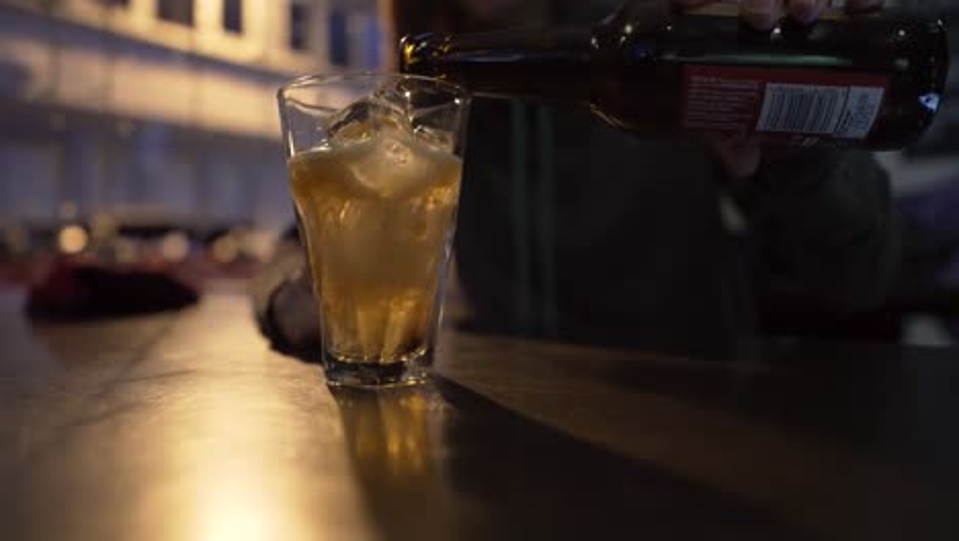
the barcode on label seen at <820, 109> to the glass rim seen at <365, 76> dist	19.4 cm
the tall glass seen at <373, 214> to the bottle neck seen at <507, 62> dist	12.0 cm
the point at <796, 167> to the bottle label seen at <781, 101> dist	17.0 cm
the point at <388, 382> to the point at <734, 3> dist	22.4 cm
